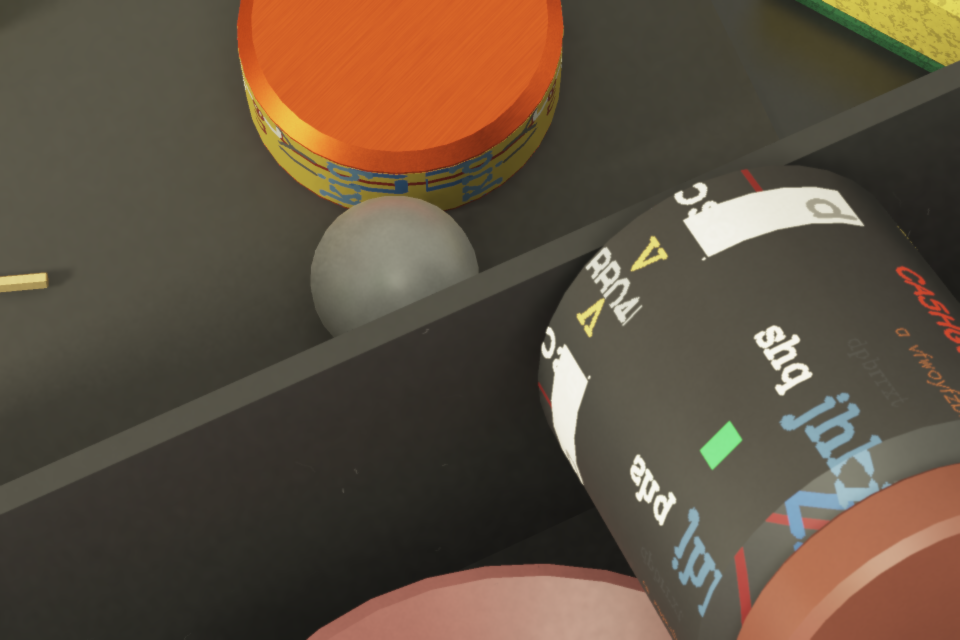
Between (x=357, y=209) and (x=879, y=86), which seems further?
(x=879, y=86)

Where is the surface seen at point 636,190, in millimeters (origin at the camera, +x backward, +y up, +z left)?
(-699, 35, -42)

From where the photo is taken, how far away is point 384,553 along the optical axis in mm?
617

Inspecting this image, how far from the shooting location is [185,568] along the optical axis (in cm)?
56.2

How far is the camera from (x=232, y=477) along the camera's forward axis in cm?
52.6

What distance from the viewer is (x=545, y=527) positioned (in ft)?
2.163

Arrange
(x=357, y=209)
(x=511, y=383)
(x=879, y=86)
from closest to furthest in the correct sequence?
(x=511, y=383) → (x=357, y=209) → (x=879, y=86)

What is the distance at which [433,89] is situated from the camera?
0.672 metres

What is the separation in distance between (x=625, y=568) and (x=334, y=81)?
5.69 inches

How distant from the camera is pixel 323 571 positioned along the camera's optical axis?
0.608 m

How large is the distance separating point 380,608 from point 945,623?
0.146m

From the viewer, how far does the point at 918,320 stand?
47.2 cm

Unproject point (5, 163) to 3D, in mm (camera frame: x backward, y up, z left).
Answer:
(-703, 42, 127)

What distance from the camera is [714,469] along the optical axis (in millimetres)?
461

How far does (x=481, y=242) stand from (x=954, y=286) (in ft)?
0.421

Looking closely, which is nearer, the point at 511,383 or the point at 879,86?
the point at 511,383

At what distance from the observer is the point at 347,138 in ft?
2.187

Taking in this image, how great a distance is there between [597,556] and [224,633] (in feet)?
0.330

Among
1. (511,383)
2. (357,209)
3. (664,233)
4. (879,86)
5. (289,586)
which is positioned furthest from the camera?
(879,86)

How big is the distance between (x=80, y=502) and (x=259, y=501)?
0.055m

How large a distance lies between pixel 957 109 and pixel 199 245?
23.6cm

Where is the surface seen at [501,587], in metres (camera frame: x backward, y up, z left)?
(-0.563, -0.057, -0.005)
